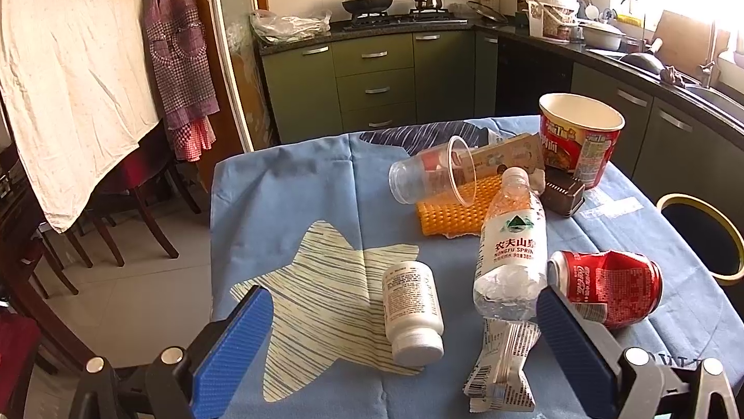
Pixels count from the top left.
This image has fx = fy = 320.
| the white pill bottle width estimate | 0.04 metres |
| the white pill bottle camera range | 0.23 metres |
